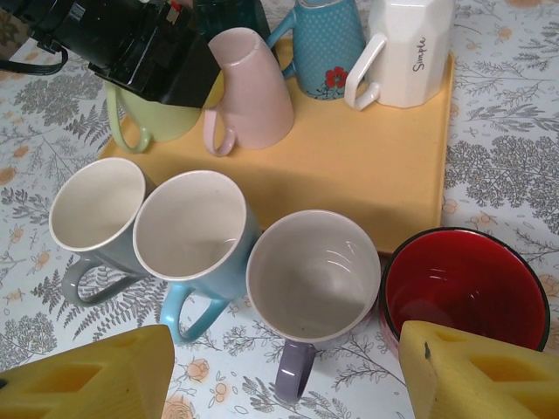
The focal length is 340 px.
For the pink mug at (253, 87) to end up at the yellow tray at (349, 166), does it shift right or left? right
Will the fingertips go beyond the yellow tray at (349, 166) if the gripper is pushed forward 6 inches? no
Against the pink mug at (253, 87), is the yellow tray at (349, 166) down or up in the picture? down
